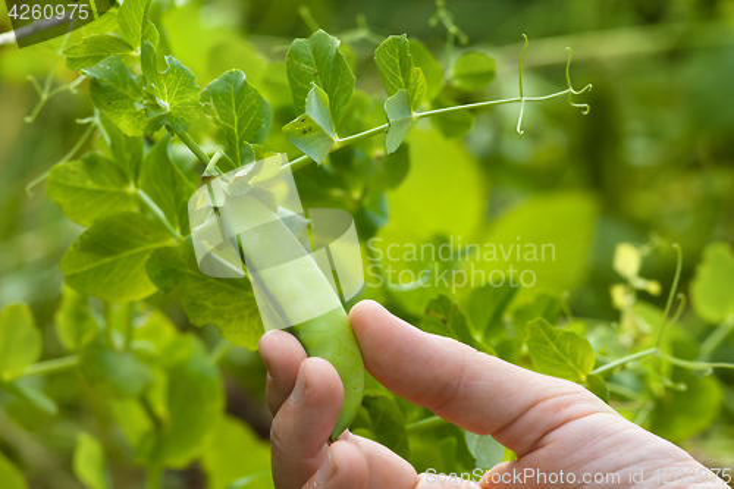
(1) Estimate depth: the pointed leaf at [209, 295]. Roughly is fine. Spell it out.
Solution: Ten inches
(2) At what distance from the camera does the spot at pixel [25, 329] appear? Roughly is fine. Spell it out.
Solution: Thirteen inches
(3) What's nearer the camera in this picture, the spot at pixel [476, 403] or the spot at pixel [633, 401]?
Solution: The spot at pixel [476, 403]
